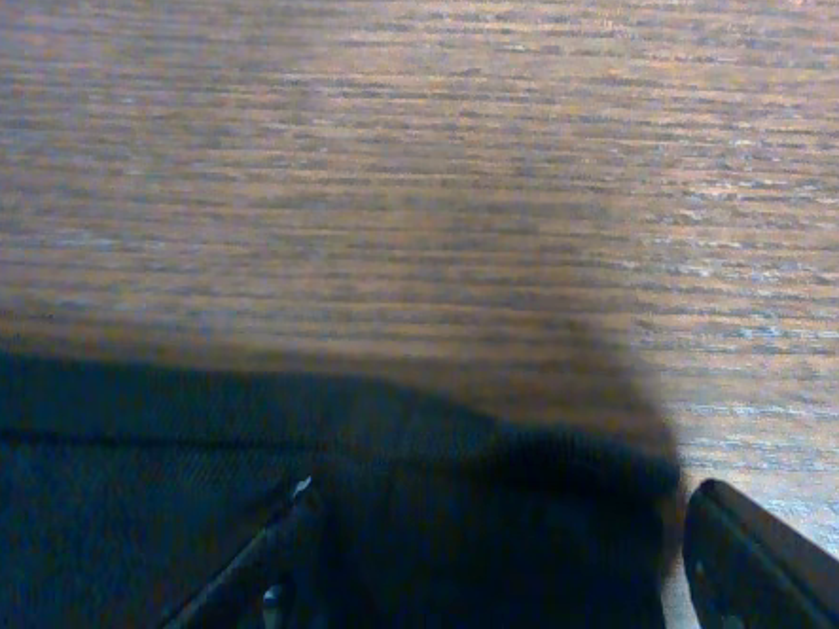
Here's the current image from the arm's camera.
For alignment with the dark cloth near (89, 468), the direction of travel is left.
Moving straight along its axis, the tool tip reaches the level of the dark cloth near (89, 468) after 8 millimetres.
